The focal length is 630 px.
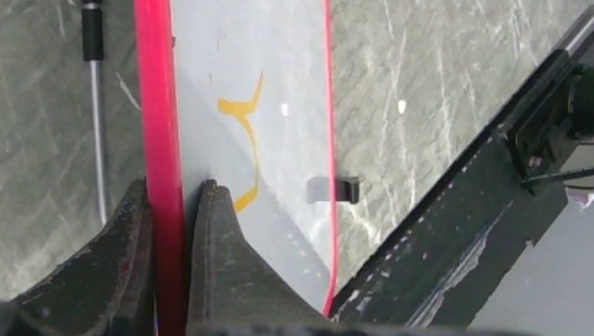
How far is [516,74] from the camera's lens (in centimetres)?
55.4

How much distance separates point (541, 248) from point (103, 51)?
0.455 meters

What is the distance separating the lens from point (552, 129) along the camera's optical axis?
58.0 centimetres

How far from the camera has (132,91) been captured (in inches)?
12.87

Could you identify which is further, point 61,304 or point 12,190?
point 12,190

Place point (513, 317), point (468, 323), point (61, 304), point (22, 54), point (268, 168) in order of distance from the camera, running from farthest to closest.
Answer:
point (513, 317), point (468, 323), point (22, 54), point (268, 168), point (61, 304)

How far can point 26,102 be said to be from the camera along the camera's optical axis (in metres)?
0.289

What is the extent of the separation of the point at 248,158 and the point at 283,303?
101mm

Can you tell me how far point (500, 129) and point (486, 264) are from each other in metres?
0.113

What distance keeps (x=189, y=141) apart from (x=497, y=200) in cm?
46.3

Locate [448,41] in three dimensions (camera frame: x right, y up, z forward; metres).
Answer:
(0.113, 0.098, 0.491)

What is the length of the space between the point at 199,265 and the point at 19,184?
233mm

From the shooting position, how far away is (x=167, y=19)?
0.118 meters

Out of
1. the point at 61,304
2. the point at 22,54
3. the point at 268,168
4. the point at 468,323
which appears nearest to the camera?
the point at 61,304

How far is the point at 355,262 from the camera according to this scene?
456 millimetres

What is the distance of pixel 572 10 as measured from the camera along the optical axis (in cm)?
60.3

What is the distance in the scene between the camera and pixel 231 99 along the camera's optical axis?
6.37 inches

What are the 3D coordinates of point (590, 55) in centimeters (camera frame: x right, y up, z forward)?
(26.7, 10.5, 60.9)

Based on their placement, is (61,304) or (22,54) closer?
(61,304)

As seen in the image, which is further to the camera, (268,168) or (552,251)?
(552,251)

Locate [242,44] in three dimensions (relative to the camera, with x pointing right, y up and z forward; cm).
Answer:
(-1.6, 3.5, 17.4)

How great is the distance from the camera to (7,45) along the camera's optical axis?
28.0 cm

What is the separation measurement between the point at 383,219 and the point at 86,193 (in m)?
0.229
